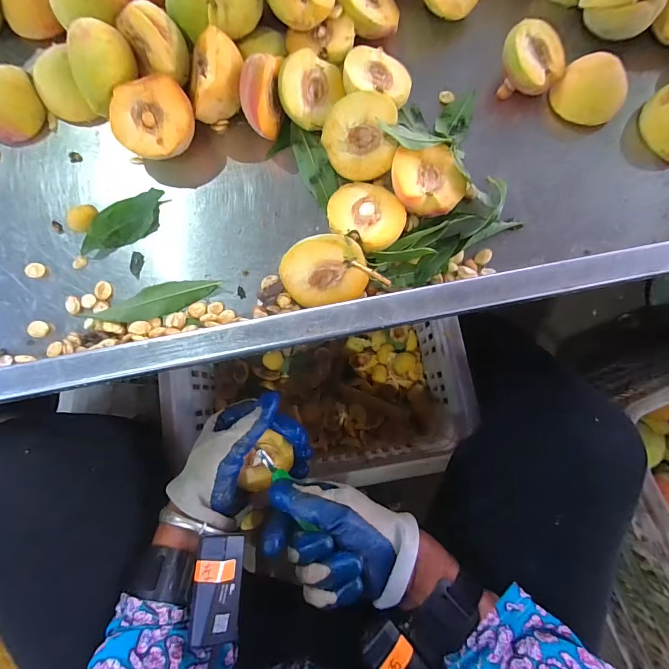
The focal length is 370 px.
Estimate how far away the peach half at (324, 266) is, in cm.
29.0
